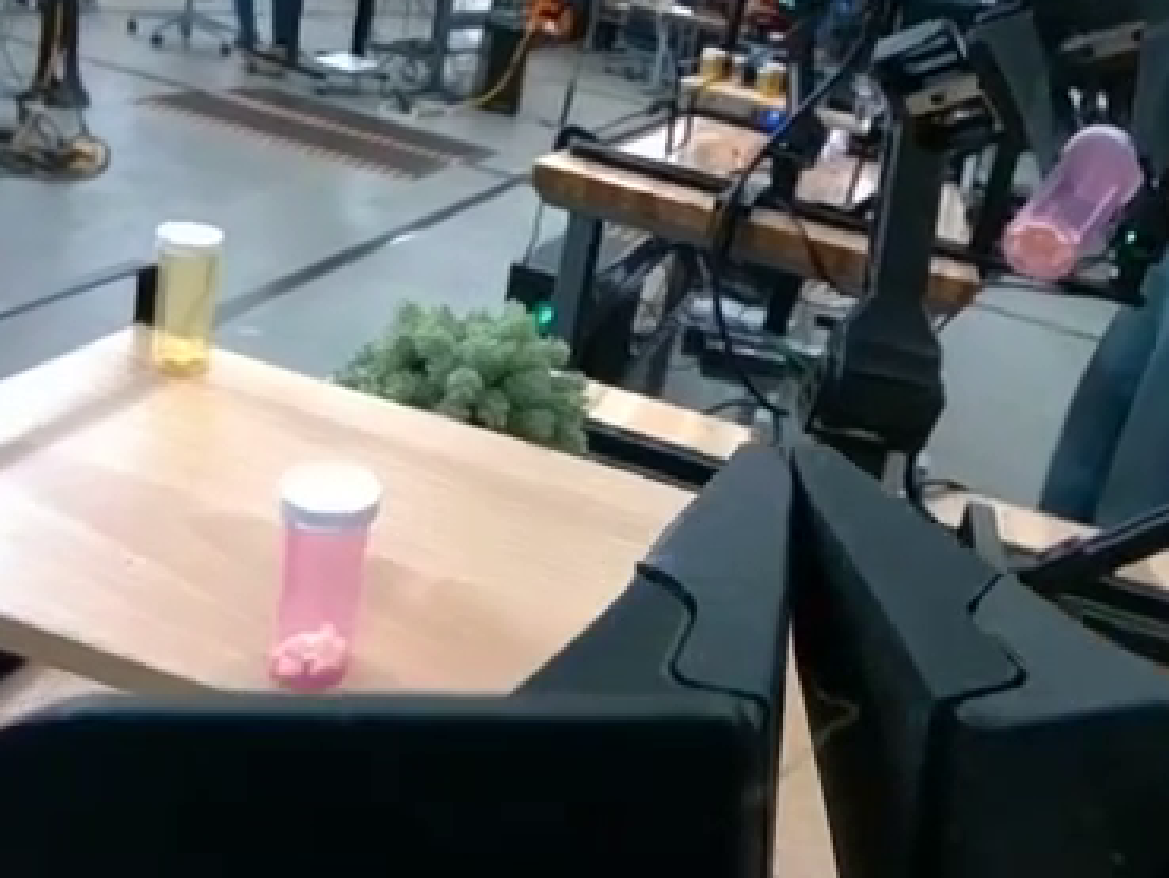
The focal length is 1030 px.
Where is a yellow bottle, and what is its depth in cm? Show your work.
Position in the image: (185, 242)
Edges: (185, 373), (190, 224)
Apparent size = √((190 − 185)² + (373 − 224)²) = 149 px
Real size ≈ 6.7 cm
Distance from the camera = focal length × real size / apparent size = 1030 × 6.7 / 149 = 46.3 cm
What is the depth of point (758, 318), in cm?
289.7
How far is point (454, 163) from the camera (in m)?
4.645
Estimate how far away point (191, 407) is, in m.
0.425
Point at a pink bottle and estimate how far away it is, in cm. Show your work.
Position in the image: (327, 486)
Edges: (284, 574), (363, 579)
Apparent size = √((363 − 284)² + (579 − 574)²) = 79 px
Real size ≈ 2.1 cm
Distance from the camera = focal length × real size / apparent size = 1030 × 2.1 / 79 = 27.4 cm
